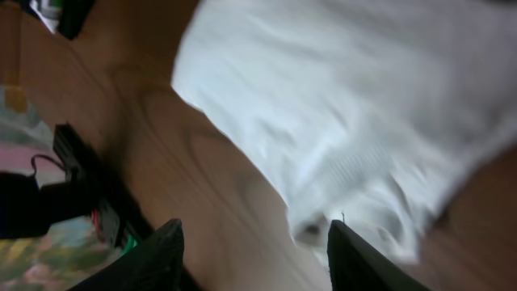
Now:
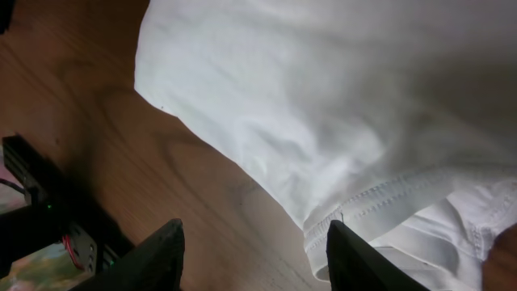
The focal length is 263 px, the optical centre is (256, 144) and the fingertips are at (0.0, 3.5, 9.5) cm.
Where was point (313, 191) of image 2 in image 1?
[298, 173]
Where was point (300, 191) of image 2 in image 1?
[288, 173]
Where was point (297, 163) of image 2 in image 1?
[288, 149]
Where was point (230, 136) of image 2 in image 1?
[241, 127]
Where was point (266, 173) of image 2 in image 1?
[265, 157]
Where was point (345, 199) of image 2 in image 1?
[320, 178]
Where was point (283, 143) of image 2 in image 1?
[279, 132]
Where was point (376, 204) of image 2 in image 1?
[341, 181]
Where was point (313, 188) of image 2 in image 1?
[299, 170]
